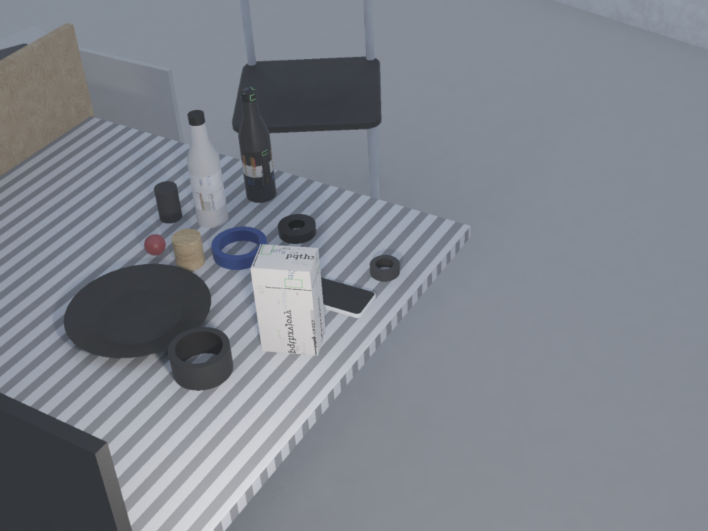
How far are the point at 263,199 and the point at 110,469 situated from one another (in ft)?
3.159

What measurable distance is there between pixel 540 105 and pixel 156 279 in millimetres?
2457

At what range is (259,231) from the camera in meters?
1.963

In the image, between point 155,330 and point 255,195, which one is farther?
point 255,195

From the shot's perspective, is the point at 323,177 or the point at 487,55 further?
the point at 487,55

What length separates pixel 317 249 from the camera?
1.661 m

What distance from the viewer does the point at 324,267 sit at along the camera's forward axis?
190.7 cm

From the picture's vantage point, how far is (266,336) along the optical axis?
1.714 m

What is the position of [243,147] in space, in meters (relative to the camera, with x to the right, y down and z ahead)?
(-0.211, -0.225, 2.014)

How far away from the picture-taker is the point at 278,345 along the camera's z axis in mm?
1722

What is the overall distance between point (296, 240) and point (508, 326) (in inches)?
47.72

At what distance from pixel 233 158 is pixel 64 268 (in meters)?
0.451

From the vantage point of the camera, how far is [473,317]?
10.038 feet

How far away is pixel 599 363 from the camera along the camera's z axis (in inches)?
113.34

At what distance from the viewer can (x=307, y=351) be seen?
1.718m

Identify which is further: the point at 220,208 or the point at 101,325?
the point at 220,208

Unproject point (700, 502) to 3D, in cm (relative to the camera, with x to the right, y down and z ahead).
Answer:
(81.3, 55.7, 249.0)

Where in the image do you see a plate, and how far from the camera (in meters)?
(136, 310), 1.830 meters
